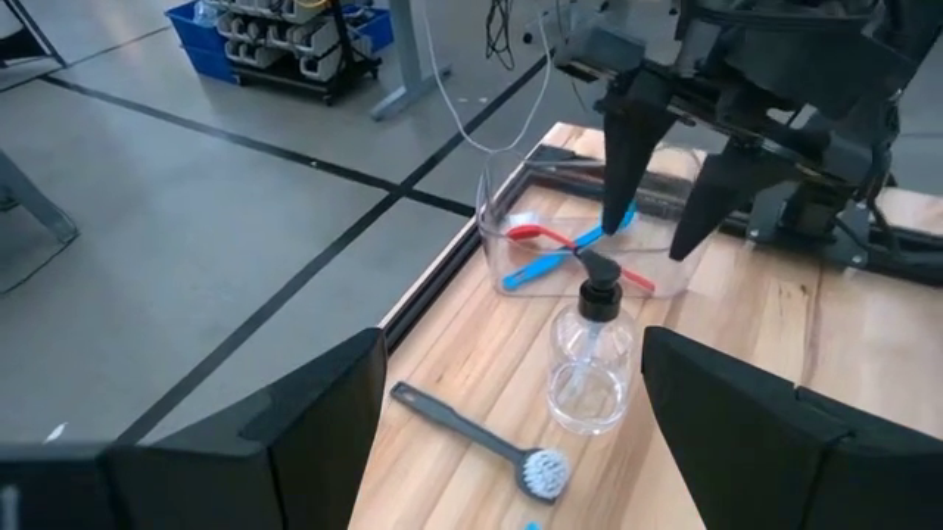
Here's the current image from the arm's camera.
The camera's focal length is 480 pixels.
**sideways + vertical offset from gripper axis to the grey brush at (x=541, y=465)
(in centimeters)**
It's 4.3 centimeters to the right and 23.1 centimeters down in the gripper's frame.

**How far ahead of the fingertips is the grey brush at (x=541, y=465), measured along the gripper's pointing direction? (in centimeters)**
21.7 centimeters forward.

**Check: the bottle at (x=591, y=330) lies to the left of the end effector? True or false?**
False

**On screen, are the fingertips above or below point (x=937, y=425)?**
The fingertips appear above point (x=937, y=425) in the photo.

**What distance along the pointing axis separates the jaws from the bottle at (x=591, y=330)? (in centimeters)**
That'd be 22.8 centimeters.

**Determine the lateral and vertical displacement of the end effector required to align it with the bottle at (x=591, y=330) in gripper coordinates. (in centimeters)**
To center the bottle at (x=591, y=330) on the tool axis, the gripper moves 7.7 centimeters to the right and 11.2 centimeters down.

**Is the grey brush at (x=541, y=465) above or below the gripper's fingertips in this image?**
In the image, the grey brush at (x=541, y=465) is below the gripper's fingertips.

